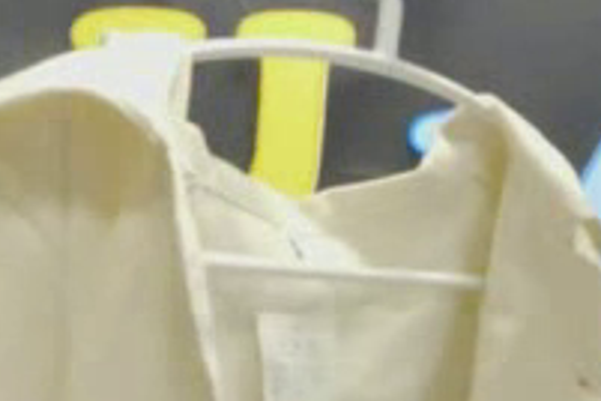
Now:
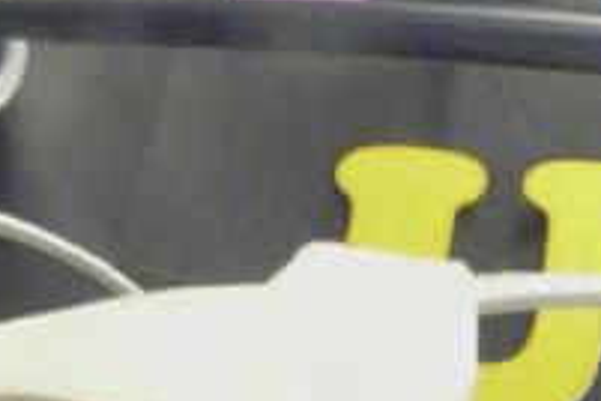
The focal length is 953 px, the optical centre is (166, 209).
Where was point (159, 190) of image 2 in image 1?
out of view
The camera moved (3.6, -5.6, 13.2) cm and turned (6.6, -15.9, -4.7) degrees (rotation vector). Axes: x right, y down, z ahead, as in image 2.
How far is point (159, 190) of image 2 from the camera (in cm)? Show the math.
Match in image 1: out of view, so can't triangulate
Depth by eye: about 116.7 cm
